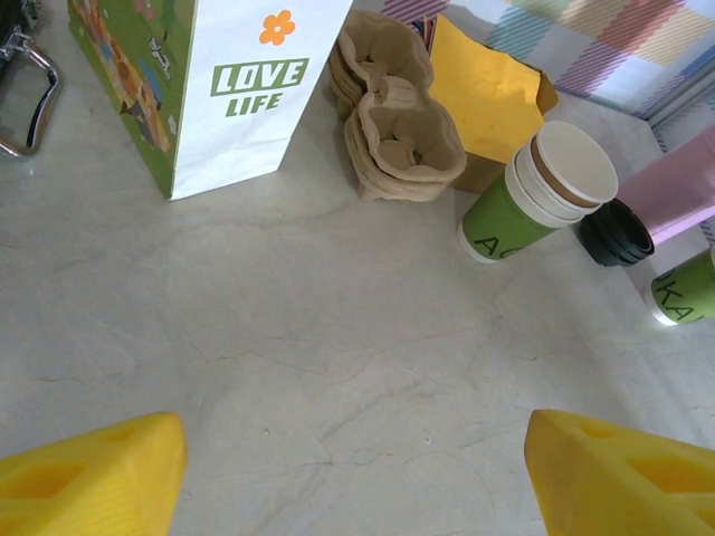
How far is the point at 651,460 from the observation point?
70 millimetres

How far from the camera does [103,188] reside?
353 mm

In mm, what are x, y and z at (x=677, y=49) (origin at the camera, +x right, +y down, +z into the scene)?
(553, -373, 737)

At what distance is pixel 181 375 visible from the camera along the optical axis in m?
0.315

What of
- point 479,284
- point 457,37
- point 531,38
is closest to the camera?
point 479,284

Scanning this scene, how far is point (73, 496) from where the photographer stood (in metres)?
0.062

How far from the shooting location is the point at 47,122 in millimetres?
359

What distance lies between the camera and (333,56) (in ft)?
1.470

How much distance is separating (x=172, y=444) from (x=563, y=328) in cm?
48.6

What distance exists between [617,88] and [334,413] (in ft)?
2.650

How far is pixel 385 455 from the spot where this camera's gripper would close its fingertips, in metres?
0.279

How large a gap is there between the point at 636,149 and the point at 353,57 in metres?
0.596

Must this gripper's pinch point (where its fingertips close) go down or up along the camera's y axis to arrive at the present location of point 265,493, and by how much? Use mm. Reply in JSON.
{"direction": "down", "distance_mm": 120}

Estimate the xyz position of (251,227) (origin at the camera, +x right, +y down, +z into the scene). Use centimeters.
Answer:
(-8.8, -3.8, 39.1)

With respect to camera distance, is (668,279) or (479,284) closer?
(479,284)

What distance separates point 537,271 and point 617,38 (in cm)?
47.0

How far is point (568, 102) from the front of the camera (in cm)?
74.1

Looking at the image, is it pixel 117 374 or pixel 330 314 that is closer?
pixel 117 374

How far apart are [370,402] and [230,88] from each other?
260 mm

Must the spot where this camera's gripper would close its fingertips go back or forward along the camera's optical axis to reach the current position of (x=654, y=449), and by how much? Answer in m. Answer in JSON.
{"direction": "back", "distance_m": 0.021}

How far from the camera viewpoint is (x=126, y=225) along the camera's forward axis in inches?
13.70

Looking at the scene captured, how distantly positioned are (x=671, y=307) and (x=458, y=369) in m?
0.332

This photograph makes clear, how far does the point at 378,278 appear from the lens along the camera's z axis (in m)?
0.420

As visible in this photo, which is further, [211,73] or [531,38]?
[531,38]

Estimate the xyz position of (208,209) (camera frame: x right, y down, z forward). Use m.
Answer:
(-0.125, -0.052, 0.382)

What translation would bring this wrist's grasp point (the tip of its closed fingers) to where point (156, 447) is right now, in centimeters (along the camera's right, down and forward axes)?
(-3.7, -0.2, -1.2)

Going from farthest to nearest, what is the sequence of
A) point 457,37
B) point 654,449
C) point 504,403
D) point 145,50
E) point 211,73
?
point 457,37 → point 504,403 → point 145,50 → point 211,73 → point 654,449
